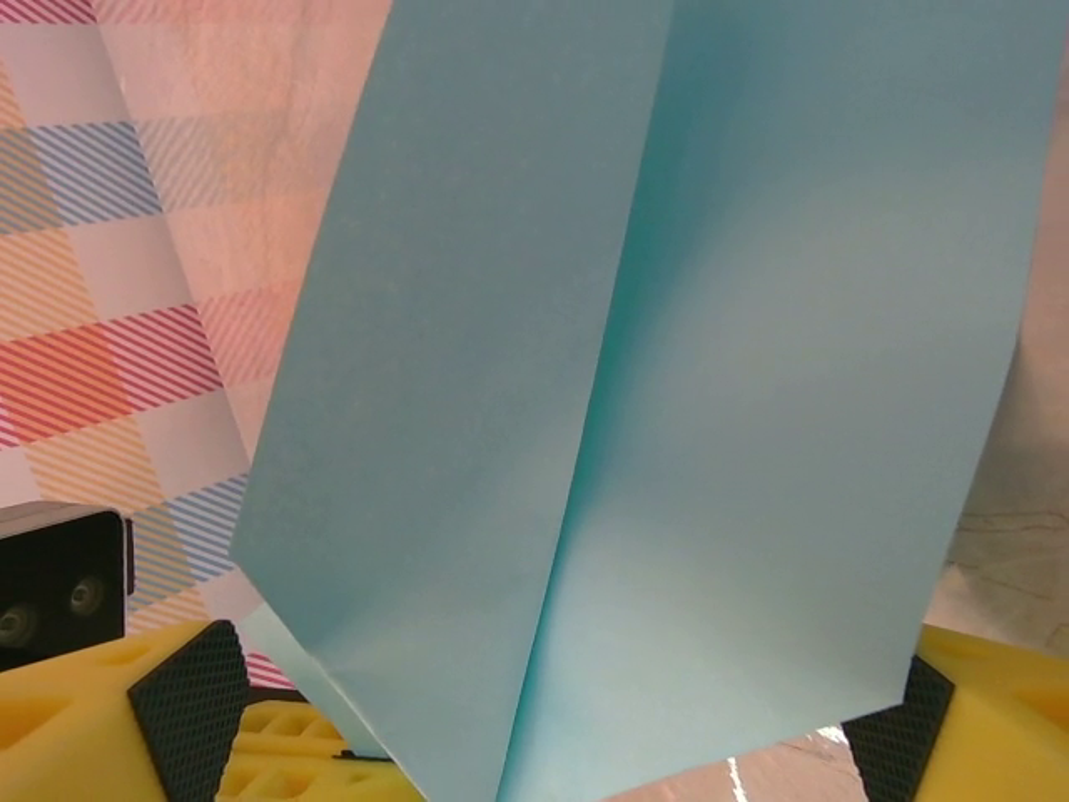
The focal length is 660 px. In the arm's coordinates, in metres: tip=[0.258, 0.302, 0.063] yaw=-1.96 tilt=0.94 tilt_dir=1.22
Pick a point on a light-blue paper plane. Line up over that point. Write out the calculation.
Light-blue paper plane: pixel (662, 572)
Where the gripper would land: (771, 510)
Gap right in the picture ~ 0.007 m, ignoring height (the point only appears left of the landing spot because of the viewpoint)
Gap up in the picture ~ 0.012 m, ignoring height (the point only appears below the landing spot because of the viewpoint)
Picture right, in the arm's axes = (cos(yaw), sin(yaw)) = (cos(-1.96), sin(-1.96)) = (-0.379, -0.925)
Picture up, in the arm's axes = (-sin(yaw), cos(yaw)) = (0.925, -0.379)
Move = gap right * picture right + gap up * picture up = 0.007 * (-0.379, -0.925) + 0.012 * (0.925, -0.379) = (0.008, -0.011) m
Goal = tip + move = (0.258, 0.302) + (0.008, -0.011) = (0.266, 0.291) m
Distance to move = sqrt(0.008**2 + (-0.011)**2) = 0.014 m
Lined up to begin with (within 0.02 m)? 0.014 < 0.02, so yes
